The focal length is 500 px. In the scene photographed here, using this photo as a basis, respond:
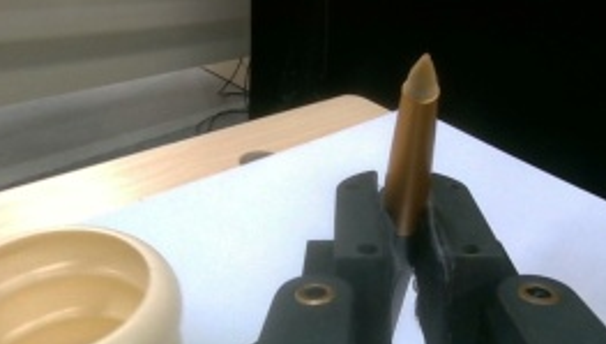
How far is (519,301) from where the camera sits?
0.215 feet

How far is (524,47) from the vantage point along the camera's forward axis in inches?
44.28

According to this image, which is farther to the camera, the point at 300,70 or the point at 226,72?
the point at 226,72

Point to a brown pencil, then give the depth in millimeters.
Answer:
(411, 148), 87 millimeters

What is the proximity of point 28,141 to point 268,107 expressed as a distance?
2.466 feet

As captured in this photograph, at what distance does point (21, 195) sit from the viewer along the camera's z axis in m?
0.459

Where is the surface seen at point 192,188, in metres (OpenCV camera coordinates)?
(-0.098, 0.015, 0.462)

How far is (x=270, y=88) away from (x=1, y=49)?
720mm

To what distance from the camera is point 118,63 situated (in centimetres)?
162.7

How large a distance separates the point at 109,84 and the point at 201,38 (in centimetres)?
37.3

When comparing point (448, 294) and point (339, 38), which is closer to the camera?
point (448, 294)

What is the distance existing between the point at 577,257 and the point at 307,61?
4.183 ft

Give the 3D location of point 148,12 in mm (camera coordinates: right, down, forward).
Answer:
(-482, -502, 1633)

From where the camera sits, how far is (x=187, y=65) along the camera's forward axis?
1834 millimetres

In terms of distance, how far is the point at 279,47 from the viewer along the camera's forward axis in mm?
1529

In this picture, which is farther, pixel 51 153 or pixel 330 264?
pixel 51 153

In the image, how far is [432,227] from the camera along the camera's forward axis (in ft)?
0.279

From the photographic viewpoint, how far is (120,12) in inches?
61.60
